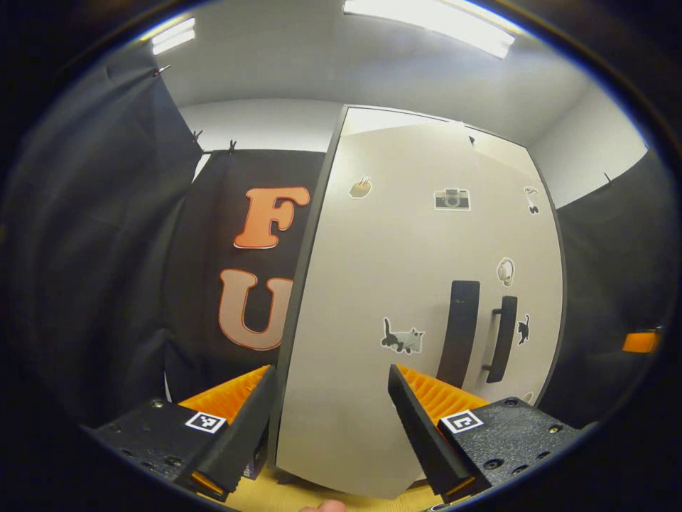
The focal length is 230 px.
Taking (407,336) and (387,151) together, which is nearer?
(407,336)

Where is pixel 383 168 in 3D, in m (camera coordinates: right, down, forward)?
(0.081, -0.185, 0.393)

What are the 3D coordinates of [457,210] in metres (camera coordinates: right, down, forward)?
(0.211, -0.093, 0.364)

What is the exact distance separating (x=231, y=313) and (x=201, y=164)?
96.1cm

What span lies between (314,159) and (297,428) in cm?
117.4

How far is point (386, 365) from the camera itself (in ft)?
1.003

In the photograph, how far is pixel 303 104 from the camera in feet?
4.883

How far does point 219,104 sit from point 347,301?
2.337 metres

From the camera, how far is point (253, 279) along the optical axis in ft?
2.814

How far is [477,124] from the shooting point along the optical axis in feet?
4.741

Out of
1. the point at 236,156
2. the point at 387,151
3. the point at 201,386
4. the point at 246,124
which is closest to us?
the point at 387,151

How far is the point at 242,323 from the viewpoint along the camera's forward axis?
0.803m

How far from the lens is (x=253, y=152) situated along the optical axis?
1063 millimetres

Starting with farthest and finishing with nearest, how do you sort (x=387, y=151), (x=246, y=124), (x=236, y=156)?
(x=246, y=124), (x=236, y=156), (x=387, y=151)

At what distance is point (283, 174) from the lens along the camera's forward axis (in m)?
1.007

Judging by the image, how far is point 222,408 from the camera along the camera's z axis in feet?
0.232

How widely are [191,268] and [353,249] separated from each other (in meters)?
0.819

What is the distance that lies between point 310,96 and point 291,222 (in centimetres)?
162.8

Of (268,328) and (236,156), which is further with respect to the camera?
(236,156)

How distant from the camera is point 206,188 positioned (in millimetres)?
967

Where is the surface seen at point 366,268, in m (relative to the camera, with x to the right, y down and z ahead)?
(0.039, 0.022, 0.352)

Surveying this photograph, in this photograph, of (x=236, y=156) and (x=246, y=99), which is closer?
(x=236, y=156)

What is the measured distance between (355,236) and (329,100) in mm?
2012
